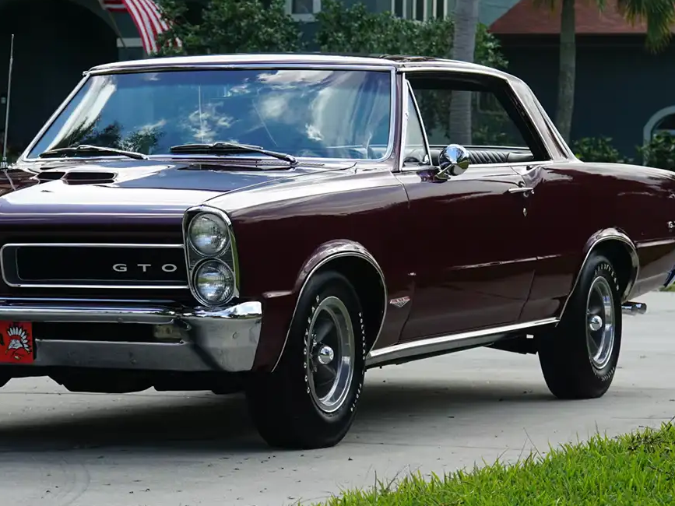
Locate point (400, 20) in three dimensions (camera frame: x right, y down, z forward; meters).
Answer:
(0.99, -3.67, 29.38)

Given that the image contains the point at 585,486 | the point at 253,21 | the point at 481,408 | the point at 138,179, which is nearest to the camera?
the point at 585,486

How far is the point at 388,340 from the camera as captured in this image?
859cm

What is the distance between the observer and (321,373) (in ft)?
26.6

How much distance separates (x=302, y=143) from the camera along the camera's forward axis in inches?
347

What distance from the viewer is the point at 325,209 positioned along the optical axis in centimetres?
798

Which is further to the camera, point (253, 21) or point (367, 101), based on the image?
point (253, 21)

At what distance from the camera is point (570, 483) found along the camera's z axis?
6.66 metres

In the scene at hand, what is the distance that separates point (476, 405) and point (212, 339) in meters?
3.12

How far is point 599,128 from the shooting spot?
1390 inches

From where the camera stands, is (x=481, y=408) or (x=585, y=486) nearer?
(x=585, y=486)

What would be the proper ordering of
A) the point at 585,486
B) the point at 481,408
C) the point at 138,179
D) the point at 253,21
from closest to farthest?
the point at 585,486, the point at 138,179, the point at 481,408, the point at 253,21

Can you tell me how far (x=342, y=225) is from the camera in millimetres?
8100

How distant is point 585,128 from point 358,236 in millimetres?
27640

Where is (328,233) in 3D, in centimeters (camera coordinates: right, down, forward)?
(-4, -8, 800)

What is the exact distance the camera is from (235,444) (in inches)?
326

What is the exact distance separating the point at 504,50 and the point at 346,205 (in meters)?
27.9

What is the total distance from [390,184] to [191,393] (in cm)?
263

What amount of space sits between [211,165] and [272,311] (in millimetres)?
1197

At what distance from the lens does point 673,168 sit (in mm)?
30690

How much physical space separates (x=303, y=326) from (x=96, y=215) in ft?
3.27

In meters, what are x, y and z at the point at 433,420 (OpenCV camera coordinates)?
(0.48, 0.84, 9.38)

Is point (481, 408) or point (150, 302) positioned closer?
point (150, 302)
